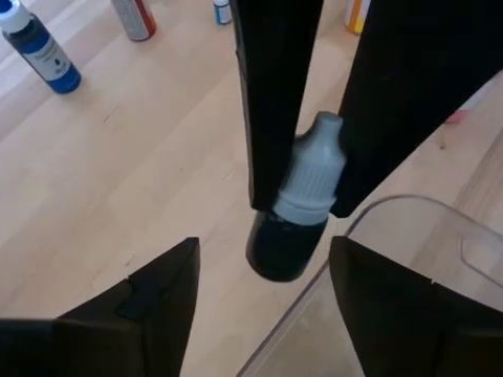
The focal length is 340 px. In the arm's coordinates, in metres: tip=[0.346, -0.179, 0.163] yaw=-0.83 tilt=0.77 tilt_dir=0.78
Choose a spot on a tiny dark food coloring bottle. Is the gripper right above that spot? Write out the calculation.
Tiny dark food coloring bottle: at (283, 246)
Going straight down, the gripper lands at: (254, 251)
Error right in the image ≈ 0.006 m
Error up in the image ≈ -0.005 m
Image right, in the arm's axes = (cos(yaw), sin(yaw)) = (cos(-0.83), sin(-0.83)) = (0.675, -0.738)
Image up, in the arm's axes = (-sin(yaw), cos(yaw)) = (0.738, 0.675)
Move = error right * image right + error up * image up = 0.006 * (0.675, -0.738) + (-0.005) * (0.738, 0.675) = (0.000, -0.008) m
Target = tip + move = (0.346, -0.179) + (0.000, -0.008) = (0.346, -0.187) m
Distance to move = sqrt(0.000^2 + (-0.008)^2) = 0.008 m
Lined up (within 0.02 m)? 0.008 < 0.02, so yes
